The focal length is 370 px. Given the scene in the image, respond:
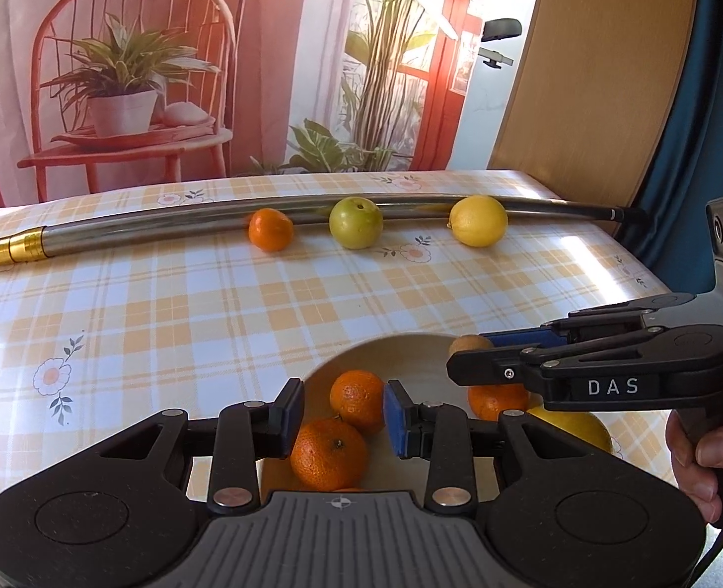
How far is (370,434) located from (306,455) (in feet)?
0.148

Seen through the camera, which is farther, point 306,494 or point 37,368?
point 37,368

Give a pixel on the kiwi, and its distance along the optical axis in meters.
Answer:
(470, 346), 0.194 meters

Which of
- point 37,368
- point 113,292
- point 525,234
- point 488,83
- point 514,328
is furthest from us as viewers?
point 488,83

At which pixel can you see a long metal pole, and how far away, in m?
(150,229), 0.287 m

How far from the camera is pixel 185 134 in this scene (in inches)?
23.99

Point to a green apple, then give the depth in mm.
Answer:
(356, 223), 314 mm

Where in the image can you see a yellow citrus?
(577, 428)

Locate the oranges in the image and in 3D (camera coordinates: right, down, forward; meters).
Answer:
(356,401), at (-0.002, 0.053, 0.180)

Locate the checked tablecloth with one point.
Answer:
[200,311]

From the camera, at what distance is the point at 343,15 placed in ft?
1.805

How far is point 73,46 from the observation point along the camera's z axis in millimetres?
390

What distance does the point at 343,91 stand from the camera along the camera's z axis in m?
0.661

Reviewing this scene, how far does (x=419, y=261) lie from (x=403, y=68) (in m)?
0.531

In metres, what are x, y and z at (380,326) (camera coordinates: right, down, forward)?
(0.014, 0.024, 0.272)

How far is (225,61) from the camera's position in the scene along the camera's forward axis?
0.546m

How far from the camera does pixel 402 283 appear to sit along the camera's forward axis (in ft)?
1.031

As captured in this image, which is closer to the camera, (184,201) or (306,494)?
(306,494)

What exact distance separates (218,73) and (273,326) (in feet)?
1.837

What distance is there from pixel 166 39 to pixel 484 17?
0.642 metres

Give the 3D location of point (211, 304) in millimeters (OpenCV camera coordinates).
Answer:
(-108, 8, 255)

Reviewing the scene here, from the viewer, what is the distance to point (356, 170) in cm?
77.7

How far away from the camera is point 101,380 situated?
7.37 inches
